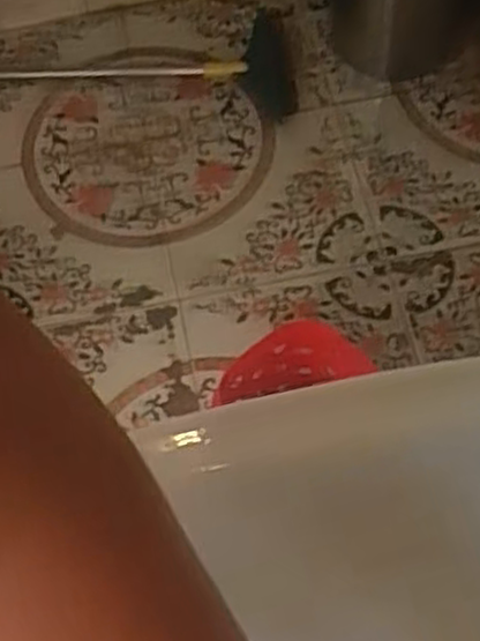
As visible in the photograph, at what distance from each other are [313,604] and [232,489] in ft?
0.245

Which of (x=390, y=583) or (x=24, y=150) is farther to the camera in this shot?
(x=24, y=150)

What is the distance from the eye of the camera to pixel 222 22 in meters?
1.495

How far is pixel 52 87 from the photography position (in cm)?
143.7

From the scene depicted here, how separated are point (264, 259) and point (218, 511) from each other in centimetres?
89.3

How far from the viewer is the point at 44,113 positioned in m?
1.413

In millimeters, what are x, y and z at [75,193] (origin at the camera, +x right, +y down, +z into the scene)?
(-247, -189, 1309)

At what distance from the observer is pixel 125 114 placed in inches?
54.97

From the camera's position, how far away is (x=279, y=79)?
1429 millimetres

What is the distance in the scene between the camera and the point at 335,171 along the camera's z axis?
1.352 meters

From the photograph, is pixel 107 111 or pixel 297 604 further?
pixel 107 111

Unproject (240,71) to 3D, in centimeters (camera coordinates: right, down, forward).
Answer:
(-0.1, -39.7, 142.9)

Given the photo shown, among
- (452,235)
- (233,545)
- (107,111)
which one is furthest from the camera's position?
(107,111)

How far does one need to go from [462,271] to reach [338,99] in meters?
0.365

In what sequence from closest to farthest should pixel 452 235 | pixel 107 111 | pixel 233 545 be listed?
1. pixel 233 545
2. pixel 452 235
3. pixel 107 111

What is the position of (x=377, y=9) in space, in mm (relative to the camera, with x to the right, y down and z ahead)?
(204, -462, 1354)

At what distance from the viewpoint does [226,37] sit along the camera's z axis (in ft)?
4.855

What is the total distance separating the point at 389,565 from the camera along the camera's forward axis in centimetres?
40.9

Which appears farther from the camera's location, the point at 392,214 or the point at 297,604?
the point at 392,214

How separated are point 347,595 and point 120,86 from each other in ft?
3.822

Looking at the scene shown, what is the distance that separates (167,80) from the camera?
4.695 feet

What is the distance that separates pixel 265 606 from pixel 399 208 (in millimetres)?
965

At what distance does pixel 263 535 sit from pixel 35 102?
46.30 inches
